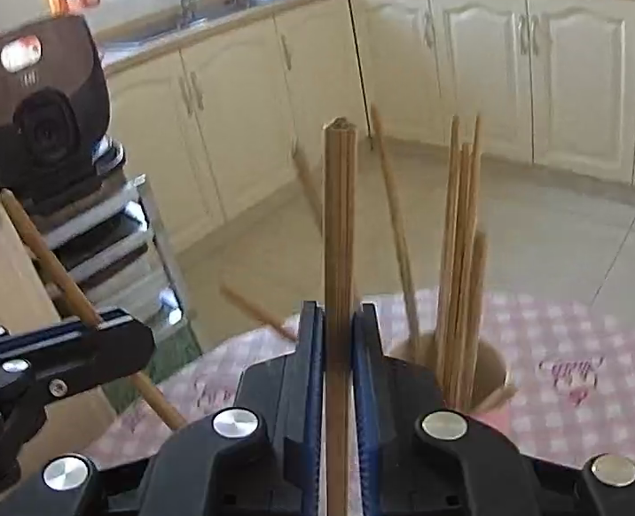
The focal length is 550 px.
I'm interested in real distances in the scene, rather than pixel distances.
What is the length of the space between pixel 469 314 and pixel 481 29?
1.776 metres

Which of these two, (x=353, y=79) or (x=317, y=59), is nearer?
(x=317, y=59)

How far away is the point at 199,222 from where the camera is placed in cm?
191.3

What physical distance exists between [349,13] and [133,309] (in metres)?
1.621

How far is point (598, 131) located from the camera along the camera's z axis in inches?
67.17

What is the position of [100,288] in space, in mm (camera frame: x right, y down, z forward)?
(-424, 69, 1019)

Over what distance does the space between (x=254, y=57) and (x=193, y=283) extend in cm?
83.4

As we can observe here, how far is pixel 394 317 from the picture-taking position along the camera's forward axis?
0.510 meters

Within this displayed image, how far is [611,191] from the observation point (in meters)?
1.779

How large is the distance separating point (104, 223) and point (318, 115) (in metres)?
1.357

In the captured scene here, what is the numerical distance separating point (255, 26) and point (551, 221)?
1.255 metres

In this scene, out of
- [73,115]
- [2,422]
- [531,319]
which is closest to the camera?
[2,422]

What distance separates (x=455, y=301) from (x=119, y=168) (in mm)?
820

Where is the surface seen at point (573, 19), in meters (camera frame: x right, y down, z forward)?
(0.847, -0.761, 1.536)

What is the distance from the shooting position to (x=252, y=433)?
0.081 meters

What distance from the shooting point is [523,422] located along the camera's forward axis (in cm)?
38.1

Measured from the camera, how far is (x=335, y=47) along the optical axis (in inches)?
84.38

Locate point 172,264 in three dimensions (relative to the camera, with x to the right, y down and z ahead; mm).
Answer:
(-298, 18, 1104)

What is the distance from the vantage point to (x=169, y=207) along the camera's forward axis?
1802 mm

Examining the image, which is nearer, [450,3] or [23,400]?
[23,400]

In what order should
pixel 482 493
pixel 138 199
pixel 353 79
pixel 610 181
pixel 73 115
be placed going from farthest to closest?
pixel 353 79 > pixel 610 181 > pixel 138 199 > pixel 73 115 > pixel 482 493

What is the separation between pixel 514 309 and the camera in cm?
48.3

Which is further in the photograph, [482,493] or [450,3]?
[450,3]
